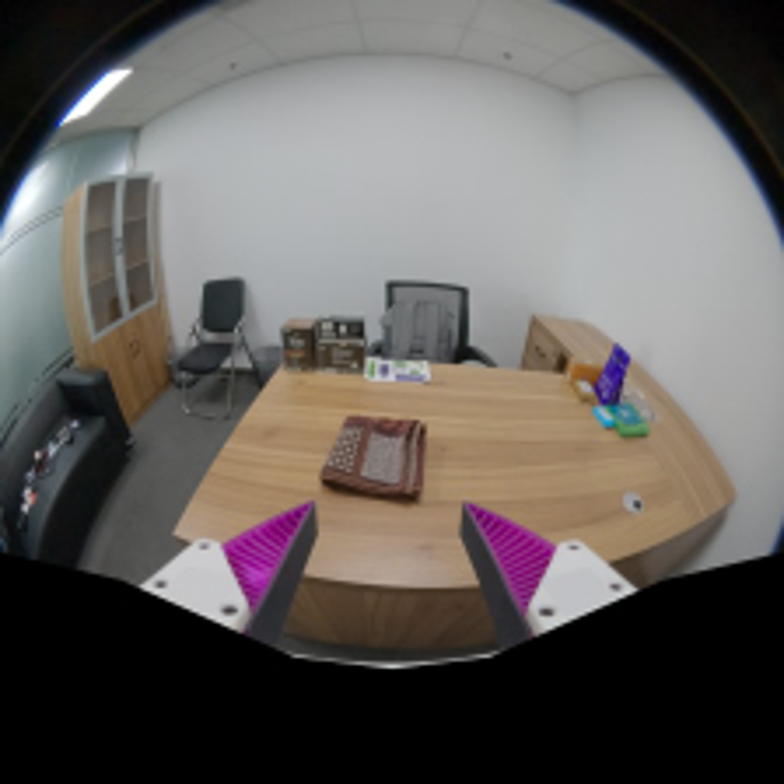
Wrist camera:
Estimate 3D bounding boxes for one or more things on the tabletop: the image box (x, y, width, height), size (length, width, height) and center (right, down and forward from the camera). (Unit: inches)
- brown folded cloth: [322, 416, 105, 81]; [7.1, 6.4, 2.1]; [-1.1, 5.0, 23.1] in

